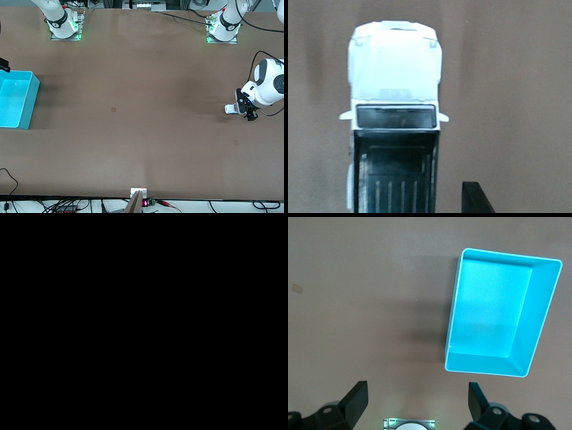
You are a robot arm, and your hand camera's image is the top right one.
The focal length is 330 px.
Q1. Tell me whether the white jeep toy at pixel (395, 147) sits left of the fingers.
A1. No.

